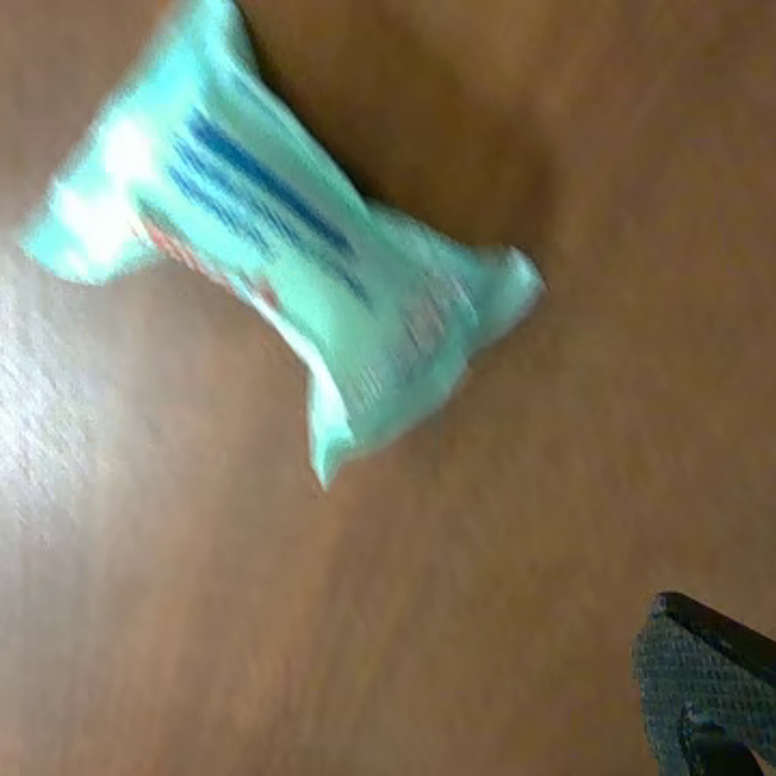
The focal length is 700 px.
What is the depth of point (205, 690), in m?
0.343
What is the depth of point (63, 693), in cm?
37.0
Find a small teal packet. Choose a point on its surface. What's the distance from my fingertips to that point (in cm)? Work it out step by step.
Where the fingertips would meet: at (289, 637), depth ≈ 9.5 cm
Small teal packet: at (201, 184), depth ≈ 16.4 cm
Forward = object depth - fingertip depth = 16.4 - 9.5 = 6.9 cm
Right of the fingertips ≈ -2.1 cm
Down from the fingertips ≈ -8.2 cm
Total distance = √(forward² + right² + down²) = √(6.9² + (-2.1)² + (-8.2)²) = 10.9 cm
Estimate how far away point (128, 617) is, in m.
0.326
